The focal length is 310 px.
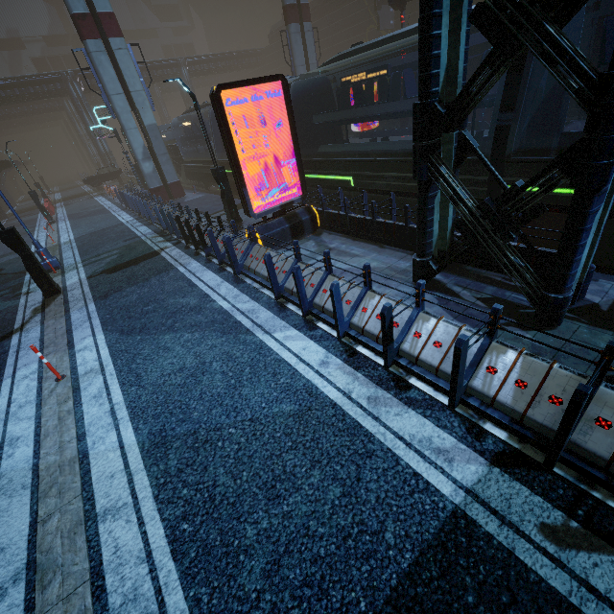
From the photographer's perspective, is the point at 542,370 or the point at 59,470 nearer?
the point at 542,370

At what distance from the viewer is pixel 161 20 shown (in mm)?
69312

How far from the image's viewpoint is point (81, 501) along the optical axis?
434cm

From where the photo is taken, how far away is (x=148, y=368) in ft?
21.6

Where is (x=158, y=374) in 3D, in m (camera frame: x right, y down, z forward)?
(-3.07, 1.40, 6.37)

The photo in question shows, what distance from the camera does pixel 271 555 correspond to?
341 cm

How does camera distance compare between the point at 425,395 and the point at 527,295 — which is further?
the point at 527,295

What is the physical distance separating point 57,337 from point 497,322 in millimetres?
10452

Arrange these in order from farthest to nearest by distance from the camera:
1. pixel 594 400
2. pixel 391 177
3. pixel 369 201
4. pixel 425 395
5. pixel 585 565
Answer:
pixel 369 201
pixel 391 177
pixel 425 395
pixel 594 400
pixel 585 565

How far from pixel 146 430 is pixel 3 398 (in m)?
4.14

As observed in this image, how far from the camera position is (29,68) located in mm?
59594

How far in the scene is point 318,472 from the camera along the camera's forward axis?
408cm

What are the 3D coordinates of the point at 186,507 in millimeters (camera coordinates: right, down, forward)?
(-1578, 2622, 4023)

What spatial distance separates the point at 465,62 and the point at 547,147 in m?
4.00

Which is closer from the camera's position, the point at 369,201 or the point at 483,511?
the point at 483,511

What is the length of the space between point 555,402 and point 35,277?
14307mm

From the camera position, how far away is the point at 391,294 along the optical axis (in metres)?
7.22

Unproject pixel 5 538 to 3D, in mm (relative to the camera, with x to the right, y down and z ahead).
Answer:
(-4050, 3110, 4121)

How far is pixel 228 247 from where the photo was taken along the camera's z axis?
9.05m

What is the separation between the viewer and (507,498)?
3443mm

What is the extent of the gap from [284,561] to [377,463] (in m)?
1.53

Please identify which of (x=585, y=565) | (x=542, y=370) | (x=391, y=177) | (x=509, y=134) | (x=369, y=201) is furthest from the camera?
(x=369, y=201)

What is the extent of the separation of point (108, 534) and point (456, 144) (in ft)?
28.0
